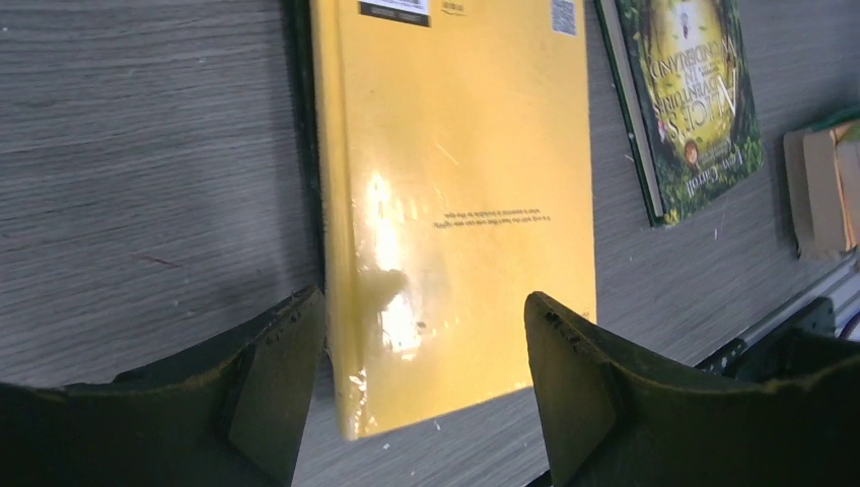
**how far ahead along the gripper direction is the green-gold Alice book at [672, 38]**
Approx. 222 mm.

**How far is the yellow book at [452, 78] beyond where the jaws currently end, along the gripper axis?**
Roughly 98 mm.

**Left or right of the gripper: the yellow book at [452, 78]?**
The yellow book at [452, 78]? right.

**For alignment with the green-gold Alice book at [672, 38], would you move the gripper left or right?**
Should be right.

